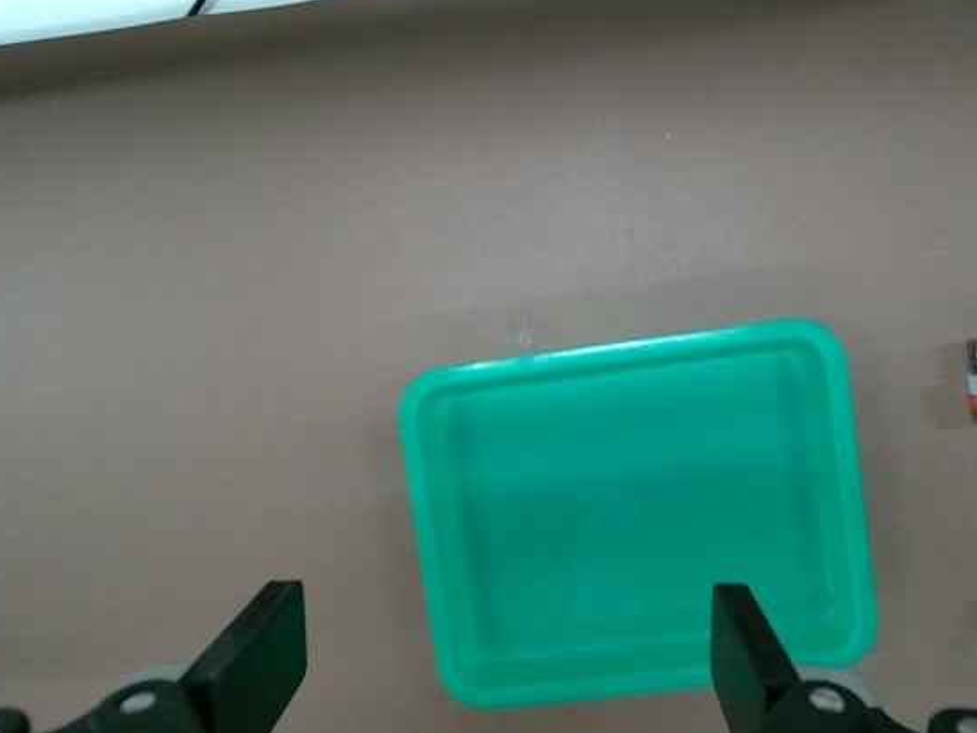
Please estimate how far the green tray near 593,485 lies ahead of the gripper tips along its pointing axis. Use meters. 0.373 meters.
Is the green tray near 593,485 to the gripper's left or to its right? It's right for the green tray near 593,485.
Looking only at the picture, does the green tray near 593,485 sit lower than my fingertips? No.
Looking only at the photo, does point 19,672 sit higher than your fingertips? No.
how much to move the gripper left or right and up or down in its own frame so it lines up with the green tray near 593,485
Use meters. Go 0.041 meters to the right and 0.087 meters down.
